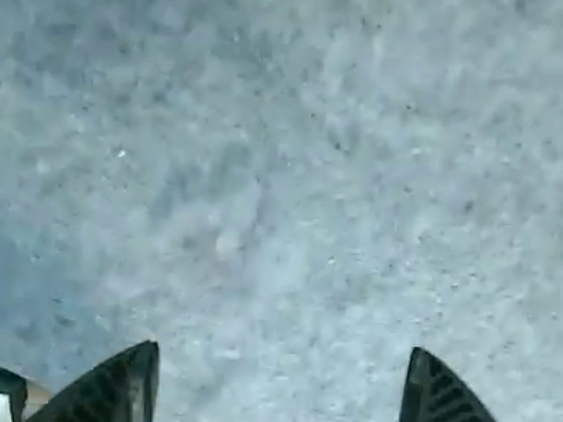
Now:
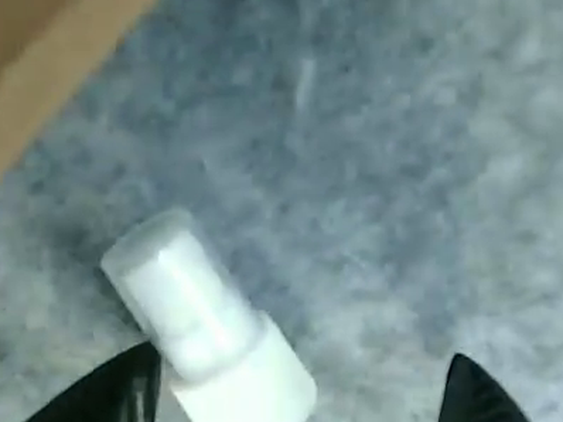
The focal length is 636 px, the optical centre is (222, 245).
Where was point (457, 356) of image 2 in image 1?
on the gripper
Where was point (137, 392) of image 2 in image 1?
on the gripper
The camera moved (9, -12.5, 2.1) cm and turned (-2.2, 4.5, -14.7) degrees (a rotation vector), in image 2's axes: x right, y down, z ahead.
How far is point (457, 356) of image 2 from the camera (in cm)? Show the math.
In image 1: it moves with the camera, so can't triangulate
Depth by eye ≈ 12.4 cm
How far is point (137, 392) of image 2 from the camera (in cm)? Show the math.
In image 1: it moves with the camera, so can't triangulate
Depth by eye ≈ 11.0 cm
